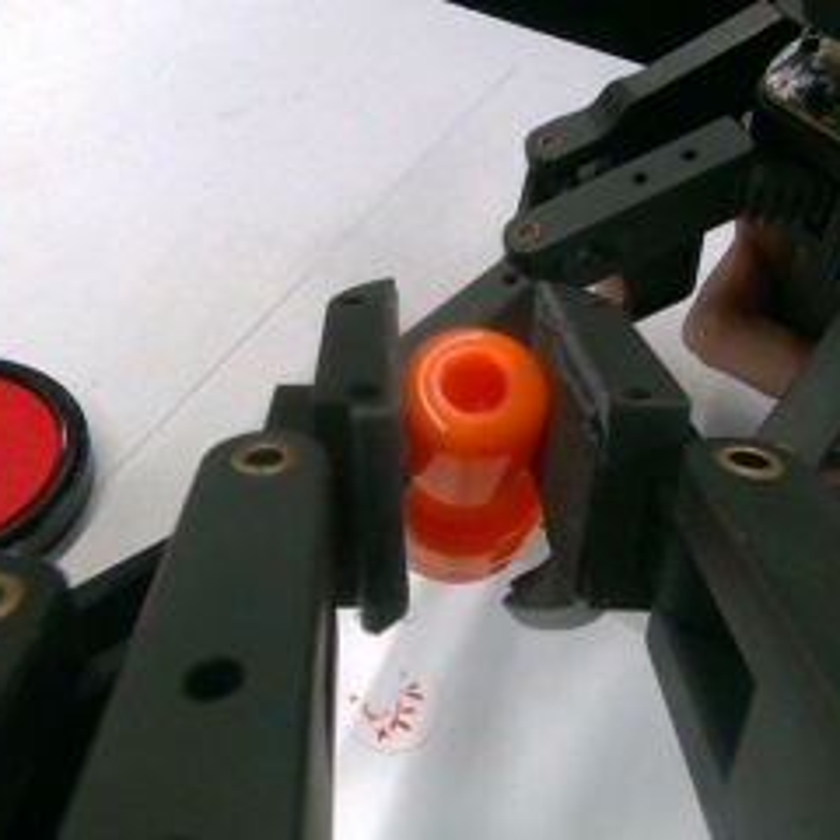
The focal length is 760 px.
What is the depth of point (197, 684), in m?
0.051
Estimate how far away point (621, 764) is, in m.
0.171
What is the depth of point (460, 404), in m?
0.099
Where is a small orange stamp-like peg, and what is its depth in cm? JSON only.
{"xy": [470, 376], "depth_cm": 9.8}
